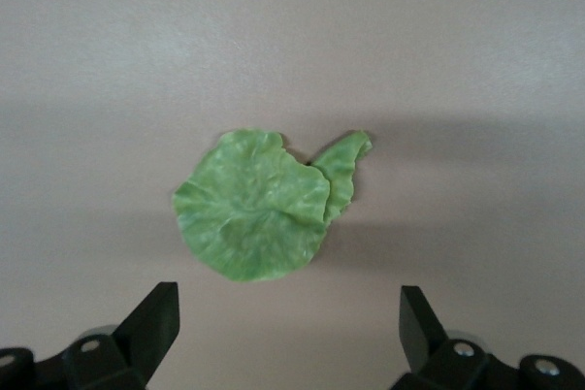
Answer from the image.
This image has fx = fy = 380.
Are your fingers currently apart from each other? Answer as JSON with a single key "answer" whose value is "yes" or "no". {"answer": "yes"}
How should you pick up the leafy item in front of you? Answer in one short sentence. Pinch it lightly so that its thin, wavy edges don't tear or get crushed.
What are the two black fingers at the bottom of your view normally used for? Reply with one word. Grasping
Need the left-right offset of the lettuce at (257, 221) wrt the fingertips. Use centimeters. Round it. 3 centimeters left.
